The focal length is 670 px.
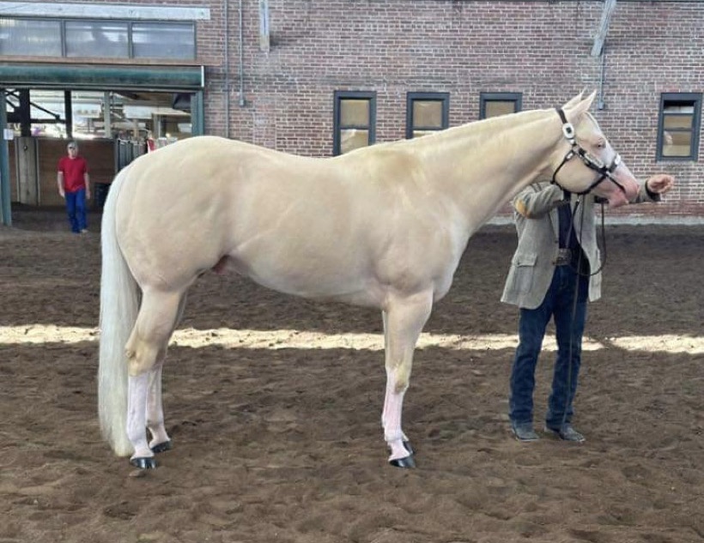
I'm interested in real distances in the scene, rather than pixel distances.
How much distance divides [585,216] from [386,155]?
127 cm

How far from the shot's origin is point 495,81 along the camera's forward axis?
16125mm

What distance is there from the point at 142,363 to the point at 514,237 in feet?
39.4

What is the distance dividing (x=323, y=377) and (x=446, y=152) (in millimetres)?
2358

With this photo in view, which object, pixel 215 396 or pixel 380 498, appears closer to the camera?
pixel 380 498

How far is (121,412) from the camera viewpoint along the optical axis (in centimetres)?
380

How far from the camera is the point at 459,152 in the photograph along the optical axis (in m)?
3.83

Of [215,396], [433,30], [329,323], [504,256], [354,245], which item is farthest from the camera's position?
[433,30]

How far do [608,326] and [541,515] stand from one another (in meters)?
4.43

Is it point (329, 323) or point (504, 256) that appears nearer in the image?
point (329, 323)

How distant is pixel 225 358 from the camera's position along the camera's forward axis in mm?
5914

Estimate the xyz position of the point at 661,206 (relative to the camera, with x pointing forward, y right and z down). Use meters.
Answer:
(16.84, 7.76, -1.64)

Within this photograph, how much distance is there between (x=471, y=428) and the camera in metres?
4.40

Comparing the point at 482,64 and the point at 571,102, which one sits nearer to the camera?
the point at 571,102

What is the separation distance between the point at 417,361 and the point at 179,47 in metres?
12.4

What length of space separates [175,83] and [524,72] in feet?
27.0

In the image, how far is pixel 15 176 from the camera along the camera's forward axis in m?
21.8

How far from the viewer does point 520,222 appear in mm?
4207

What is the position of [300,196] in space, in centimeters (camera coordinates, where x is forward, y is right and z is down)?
(360, -28, -40)

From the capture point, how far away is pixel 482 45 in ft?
52.5

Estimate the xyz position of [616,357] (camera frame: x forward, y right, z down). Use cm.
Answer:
(602, 238, 77)

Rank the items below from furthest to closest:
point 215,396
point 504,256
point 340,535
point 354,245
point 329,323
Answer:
point 504,256
point 329,323
point 215,396
point 354,245
point 340,535

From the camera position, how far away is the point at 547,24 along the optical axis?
16.0 m
